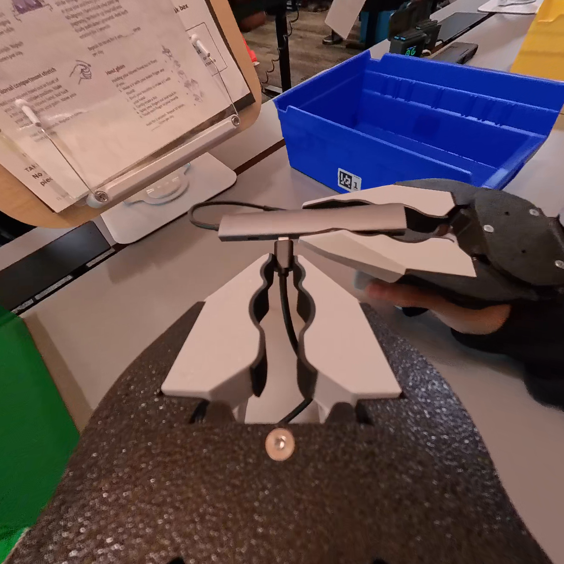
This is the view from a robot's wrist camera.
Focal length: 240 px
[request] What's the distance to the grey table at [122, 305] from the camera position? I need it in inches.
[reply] 12.0 inches
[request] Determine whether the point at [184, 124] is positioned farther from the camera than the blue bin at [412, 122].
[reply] Nope
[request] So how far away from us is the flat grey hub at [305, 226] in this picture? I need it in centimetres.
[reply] 15.0 centimetres
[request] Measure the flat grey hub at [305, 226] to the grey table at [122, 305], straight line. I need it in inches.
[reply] 10.9 inches
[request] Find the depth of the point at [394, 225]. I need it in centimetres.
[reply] 14.5 centimetres
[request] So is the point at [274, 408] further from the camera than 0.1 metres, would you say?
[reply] Yep
